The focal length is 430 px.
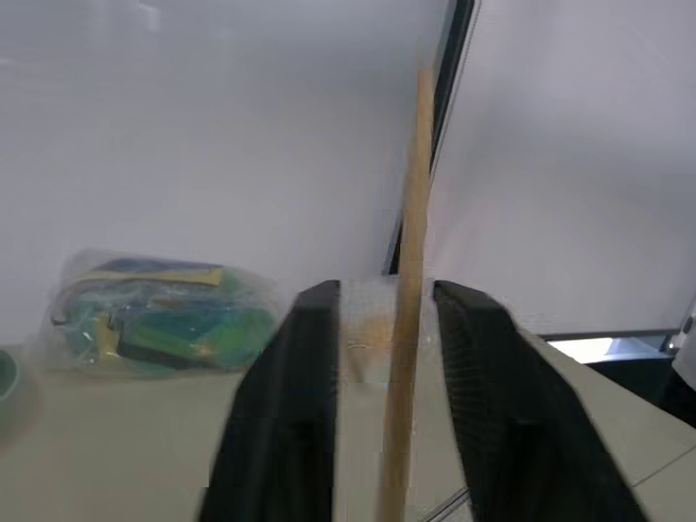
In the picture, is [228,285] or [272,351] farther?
[228,285]

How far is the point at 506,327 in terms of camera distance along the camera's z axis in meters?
0.07

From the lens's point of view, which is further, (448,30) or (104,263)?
(448,30)

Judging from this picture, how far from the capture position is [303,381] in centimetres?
6.5

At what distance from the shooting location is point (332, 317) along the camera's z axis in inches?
3.14

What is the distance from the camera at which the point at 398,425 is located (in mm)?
98

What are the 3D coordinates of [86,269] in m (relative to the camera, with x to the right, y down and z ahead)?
(-0.278, 0.005, 0.455)

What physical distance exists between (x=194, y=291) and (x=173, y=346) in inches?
2.27

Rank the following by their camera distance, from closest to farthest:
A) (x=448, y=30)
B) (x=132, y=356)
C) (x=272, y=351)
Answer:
(x=272, y=351) → (x=132, y=356) → (x=448, y=30)

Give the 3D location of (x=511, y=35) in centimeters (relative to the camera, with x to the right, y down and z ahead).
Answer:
(32.4, -45.1, 83.4)

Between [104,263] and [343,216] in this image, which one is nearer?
[104,263]

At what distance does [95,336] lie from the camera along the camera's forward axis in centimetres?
40.5

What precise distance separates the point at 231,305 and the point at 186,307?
45 mm

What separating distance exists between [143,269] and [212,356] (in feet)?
0.40

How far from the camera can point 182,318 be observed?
42.7cm

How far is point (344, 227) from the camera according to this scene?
845 millimetres

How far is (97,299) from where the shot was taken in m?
0.41

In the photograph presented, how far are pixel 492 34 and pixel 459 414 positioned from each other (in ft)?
2.99

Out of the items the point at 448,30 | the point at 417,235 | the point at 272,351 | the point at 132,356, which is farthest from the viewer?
the point at 448,30

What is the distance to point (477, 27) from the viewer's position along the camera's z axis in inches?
31.33

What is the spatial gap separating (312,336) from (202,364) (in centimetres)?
40.7

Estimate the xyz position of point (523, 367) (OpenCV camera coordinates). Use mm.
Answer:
(28, 16, 67)

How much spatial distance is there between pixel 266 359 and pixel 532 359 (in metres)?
0.04
